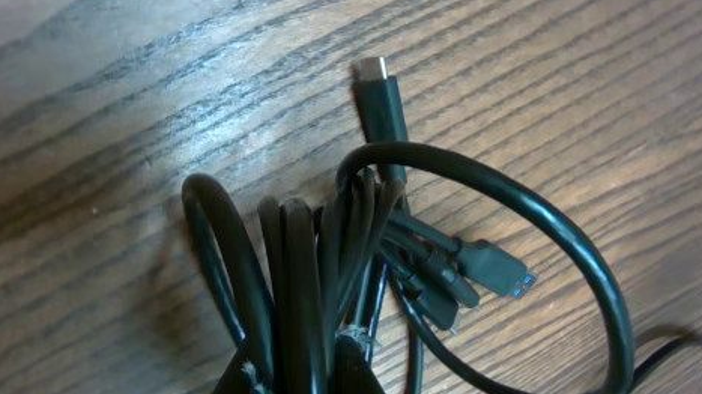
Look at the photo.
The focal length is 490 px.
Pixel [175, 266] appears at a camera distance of 13.5 centimetres.
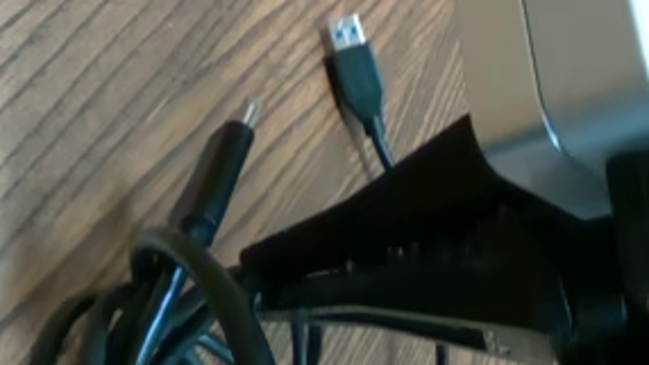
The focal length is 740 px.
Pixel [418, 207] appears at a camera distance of 15.8 centimetres.
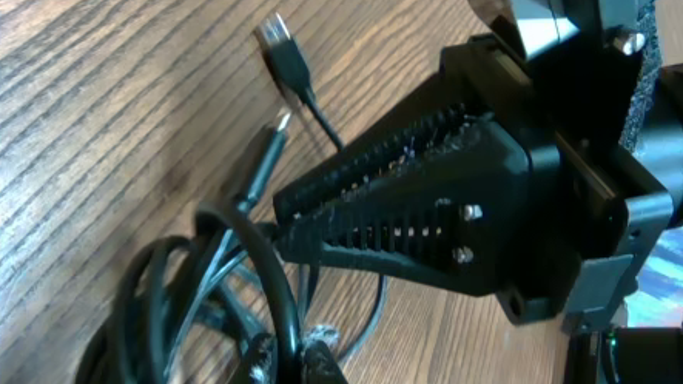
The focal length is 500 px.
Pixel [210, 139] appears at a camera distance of 22.1 centimetres.
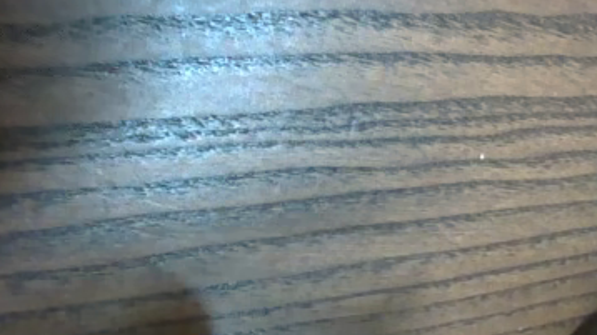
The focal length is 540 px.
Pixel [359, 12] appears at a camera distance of 10.0 centimetres.
